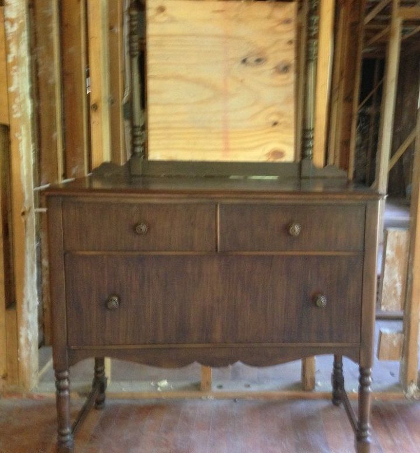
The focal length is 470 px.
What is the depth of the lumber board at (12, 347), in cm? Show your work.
Endpoints: (11, 308), (13, 386)
Real size: about 33.8 cm
Apparent size = sqrt((13 - 11)^2 + (386 - 308)^2) = 78 px
Depth = focal length * real size / apparent size = 470 * 33.8 / 78 = 203.7 cm
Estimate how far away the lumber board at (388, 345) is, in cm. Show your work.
Endpoints: (390, 329), (390, 361)
Real size: about 14.0 cm
Apparent size = 361 - 329 = 32 px
Depth = focal length * real size / apparent size = 470 * 14.0 / 32 = 205.6 cm
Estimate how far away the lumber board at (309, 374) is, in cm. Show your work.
Endpoints: (308, 357), (308, 391)
Real size: about 15.0 cm
Apparent size = 391 - 357 = 34 px
Depth = focal length * real size / apparent size = 470 * 15.0 / 34 = 207.4 cm
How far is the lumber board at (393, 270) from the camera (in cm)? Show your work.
Endpoints: (398, 228), (390, 312)
Real size: about 36.8 cm
Apparent size = sqrt((398 - 390)^2 + (312 - 228)^2) = 84 px
Depth = focal length * real size / apparent size = 470 * 36.8 / 84 = 205.9 cm
